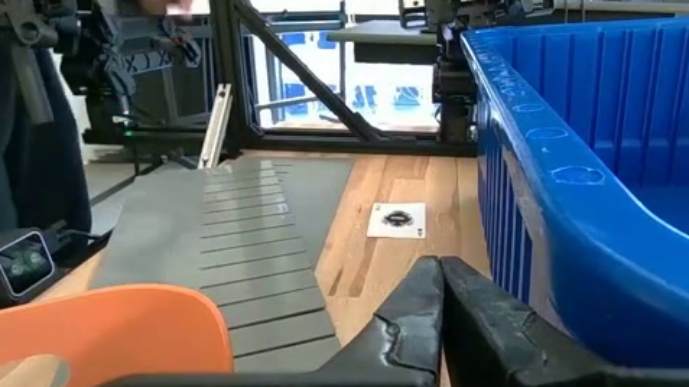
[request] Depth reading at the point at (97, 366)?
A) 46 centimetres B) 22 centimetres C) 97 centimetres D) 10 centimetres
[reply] B)
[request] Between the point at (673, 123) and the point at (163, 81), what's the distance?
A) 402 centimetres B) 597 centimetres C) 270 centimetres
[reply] C)
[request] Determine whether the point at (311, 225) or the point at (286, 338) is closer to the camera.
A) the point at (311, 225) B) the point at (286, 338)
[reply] B)
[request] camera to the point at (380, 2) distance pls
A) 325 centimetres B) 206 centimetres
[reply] A)
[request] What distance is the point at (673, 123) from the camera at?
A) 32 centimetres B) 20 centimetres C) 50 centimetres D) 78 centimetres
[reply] C)
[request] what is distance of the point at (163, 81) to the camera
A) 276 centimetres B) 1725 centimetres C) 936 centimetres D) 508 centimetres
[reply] A)
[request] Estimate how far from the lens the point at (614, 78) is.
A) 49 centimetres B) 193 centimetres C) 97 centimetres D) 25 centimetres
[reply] A)
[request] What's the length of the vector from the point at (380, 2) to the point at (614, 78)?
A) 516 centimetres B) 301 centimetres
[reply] B)
